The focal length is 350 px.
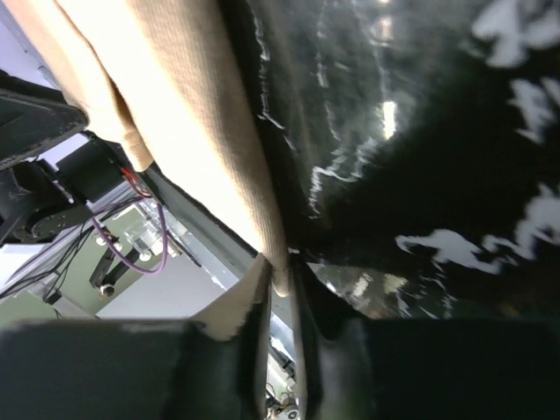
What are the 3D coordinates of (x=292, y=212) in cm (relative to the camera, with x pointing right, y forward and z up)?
(0.4, 11.8, -0.1)

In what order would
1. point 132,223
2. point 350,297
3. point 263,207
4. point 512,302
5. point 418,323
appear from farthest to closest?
point 132,223, point 350,297, point 263,207, point 512,302, point 418,323

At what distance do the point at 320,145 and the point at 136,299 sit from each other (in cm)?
247.1

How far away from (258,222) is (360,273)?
0.122ft

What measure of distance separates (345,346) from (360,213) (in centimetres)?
4.6

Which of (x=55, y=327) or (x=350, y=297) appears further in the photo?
(x=350, y=297)

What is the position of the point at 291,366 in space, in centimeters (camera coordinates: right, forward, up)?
(2.9, 83.6, -38.4)

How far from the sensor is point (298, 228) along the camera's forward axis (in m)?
0.124

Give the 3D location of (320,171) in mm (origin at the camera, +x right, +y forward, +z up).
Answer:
(10, 84, 9)

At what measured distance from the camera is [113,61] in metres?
0.134

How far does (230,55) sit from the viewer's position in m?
0.078

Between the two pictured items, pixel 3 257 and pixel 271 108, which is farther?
pixel 3 257

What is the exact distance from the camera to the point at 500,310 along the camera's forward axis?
6.6 cm

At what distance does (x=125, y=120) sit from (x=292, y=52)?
152 mm

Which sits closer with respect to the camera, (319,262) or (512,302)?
(512,302)

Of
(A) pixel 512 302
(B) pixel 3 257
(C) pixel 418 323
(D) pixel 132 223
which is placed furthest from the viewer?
(D) pixel 132 223

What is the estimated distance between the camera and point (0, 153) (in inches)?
8.89

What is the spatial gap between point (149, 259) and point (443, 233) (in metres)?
1.498

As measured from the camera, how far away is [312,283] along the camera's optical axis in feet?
0.347

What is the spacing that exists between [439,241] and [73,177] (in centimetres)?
43.0

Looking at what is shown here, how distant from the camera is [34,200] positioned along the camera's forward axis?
1.190ft

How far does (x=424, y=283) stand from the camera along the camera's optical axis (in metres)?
0.081

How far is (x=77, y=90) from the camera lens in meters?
0.202
